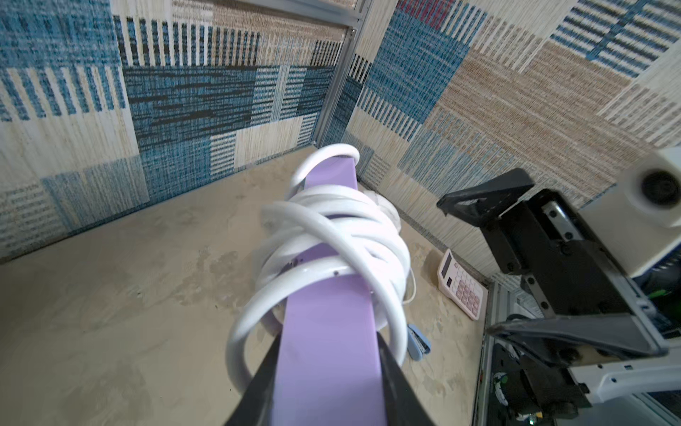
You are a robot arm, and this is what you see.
(1) How much further from the camera does the pink calculator located at (463, 285) appear to be than pixel (147, 405), in inches? Return JSON.
Solution: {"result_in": 13.0}
(2) How much further from the camera does pixel (411, 147) appear to be than pixel (517, 272), in inches? Return JSON.
Solution: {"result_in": 19.0}
(3) How much further from the camera does pixel (349, 110) appear to be than pixel (570, 211), in inches? Return JSON.
Solution: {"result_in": 22.4}
(4) How much further from the camera does pixel (435, 337) appear to be than pixel (75, 266), in inches? Return JSON.
Solution: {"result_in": 5.9}
(5) In the actual world, pixel (147, 405) is how far from the pink calculator located at (463, 285), in inches? Return JSON.
Solution: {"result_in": 26.6}
